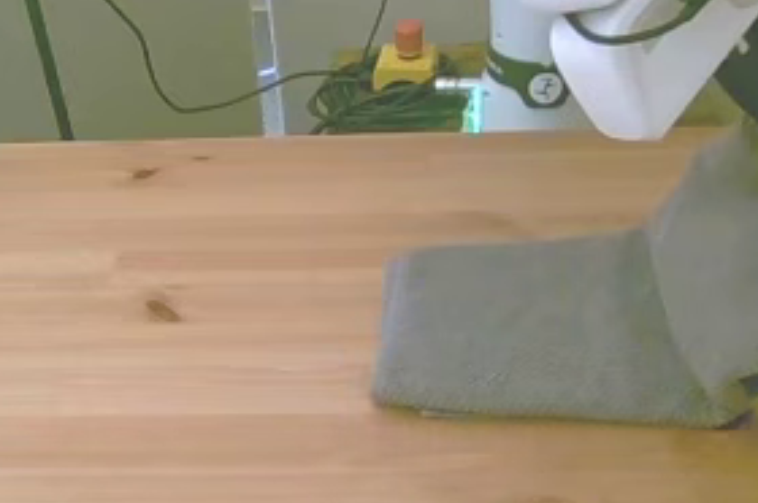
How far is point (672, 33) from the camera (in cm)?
53.8
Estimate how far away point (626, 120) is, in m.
0.534
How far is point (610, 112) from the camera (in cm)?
53.9
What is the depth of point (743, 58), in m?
0.573
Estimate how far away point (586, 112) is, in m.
0.557
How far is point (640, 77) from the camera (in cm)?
53.1
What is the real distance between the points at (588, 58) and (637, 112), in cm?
3.7
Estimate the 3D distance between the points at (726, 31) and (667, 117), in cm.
5.8
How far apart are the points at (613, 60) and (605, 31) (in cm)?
1.5
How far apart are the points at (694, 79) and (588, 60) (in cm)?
6.4
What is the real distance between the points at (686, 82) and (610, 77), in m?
0.051
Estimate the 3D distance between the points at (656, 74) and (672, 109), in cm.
2.1
